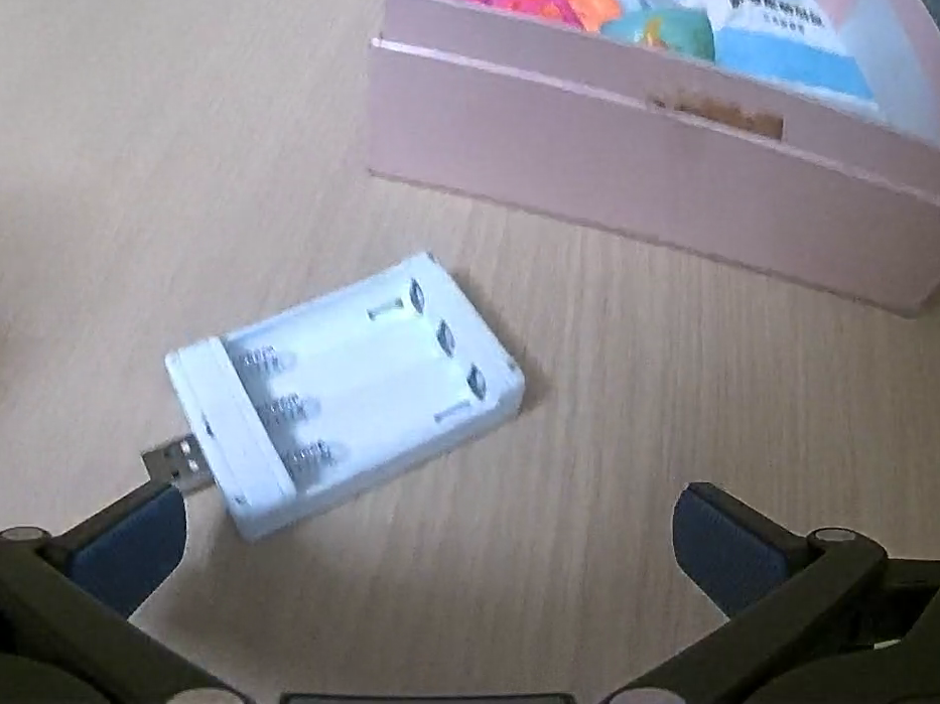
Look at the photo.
Q: Of the white battery charger and the blue packet at pixel (781, 42), how many sit further right in the photo than the blue packet at pixel (781, 42): none or one?
A: None
Q: If the pink box at pixel (670, 163) were pushed a little toward the left edge of the frame, would it get farther from the centre?
A: No
Q: Would the pink box at pixel (670, 163) slide through a gap that the white battery charger only barely fits through?
A: No
Q: Looking at a see-through print of this image from the printed side, is the blue packet at pixel (781, 42) to the right or left of the white battery charger?
A: Right
Q: If the white battery charger rested centered on top of the pink box at pixel (670, 163), would it hide the pink box at pixel (670, 163) from a camera looking straight down?
A: No
